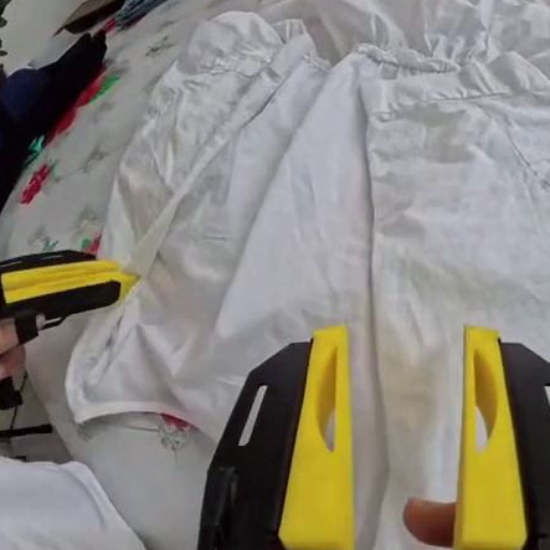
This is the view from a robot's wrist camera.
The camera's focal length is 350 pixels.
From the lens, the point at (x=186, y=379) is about 28.5 centimetres away.
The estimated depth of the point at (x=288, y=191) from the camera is 30.4 centimetres.
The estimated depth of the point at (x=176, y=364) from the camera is 29.4 centimetres.
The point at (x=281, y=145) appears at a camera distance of 33.6 centimetres.
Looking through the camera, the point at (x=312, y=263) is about 27.5 centimetres away.
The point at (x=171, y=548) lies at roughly 26.8 centimetres from the camera.
